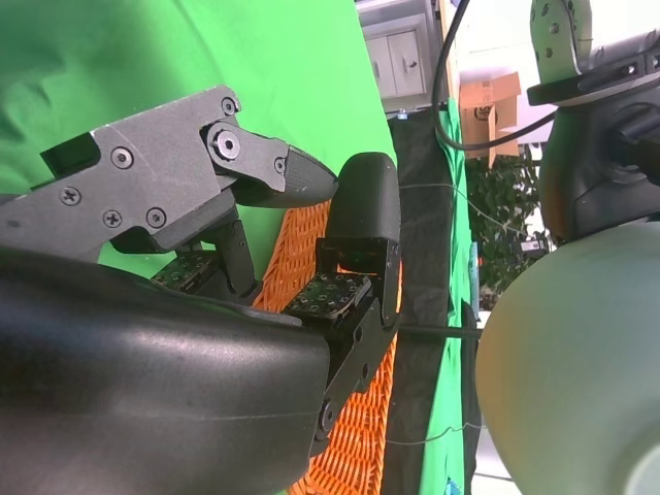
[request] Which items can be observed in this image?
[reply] The image shows a robotic gripper, an orange woven basket, a green covering, a cardboard box, green foliage, a white cabinet and dark cables.
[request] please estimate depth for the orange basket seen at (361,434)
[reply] 15.0 inches.
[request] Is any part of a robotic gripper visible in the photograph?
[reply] Yes, it is visible.
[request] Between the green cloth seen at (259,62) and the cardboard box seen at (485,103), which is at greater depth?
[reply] The cardboard box.
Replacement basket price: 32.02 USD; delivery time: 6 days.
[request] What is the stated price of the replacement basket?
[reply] 32.02 USD
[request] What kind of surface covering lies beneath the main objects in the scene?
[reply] The objects are above a bright green, cloth-like covering.
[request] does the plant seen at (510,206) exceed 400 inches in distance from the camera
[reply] No.
